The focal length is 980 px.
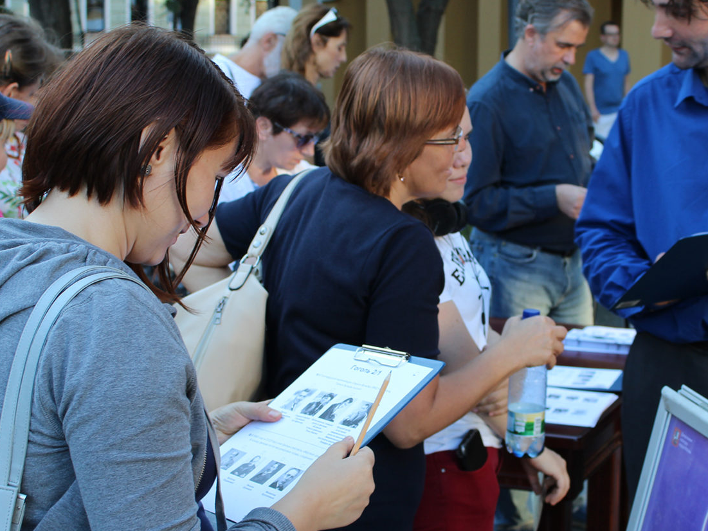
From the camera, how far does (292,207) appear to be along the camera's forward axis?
2.25 metres

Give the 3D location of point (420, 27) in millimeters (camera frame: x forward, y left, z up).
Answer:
(11767, -807, 2865)

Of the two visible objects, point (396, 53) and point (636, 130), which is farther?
point (636, 130)

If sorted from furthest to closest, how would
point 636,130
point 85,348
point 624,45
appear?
1. point 624,45
2. point 636,130
3. point 85,348

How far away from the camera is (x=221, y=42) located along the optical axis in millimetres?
50096

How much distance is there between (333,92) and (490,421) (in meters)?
21.0

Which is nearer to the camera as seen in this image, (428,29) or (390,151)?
(390,151)

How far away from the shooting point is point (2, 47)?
11.7 feet

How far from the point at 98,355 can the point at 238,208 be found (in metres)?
1.44

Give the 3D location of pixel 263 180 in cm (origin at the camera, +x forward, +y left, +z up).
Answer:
(404, 37, 34)

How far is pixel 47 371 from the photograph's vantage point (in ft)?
3.90

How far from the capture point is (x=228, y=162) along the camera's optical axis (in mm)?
1408

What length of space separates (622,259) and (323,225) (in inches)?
35.8

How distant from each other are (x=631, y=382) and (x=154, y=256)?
163 centimetres

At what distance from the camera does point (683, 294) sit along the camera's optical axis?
7.62 feet

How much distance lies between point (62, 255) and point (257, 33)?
4.55 metres

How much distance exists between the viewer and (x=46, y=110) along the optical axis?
1318 millimetres

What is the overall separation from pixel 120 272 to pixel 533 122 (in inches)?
133

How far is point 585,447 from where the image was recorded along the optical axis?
8.84ft

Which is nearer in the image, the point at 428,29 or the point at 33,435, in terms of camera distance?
the point at 33,435

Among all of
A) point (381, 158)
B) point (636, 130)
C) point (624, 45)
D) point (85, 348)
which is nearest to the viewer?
point (85, 348)

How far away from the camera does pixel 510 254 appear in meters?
4.39

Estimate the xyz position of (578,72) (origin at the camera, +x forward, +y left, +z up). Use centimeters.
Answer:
(1879, -436, 375)
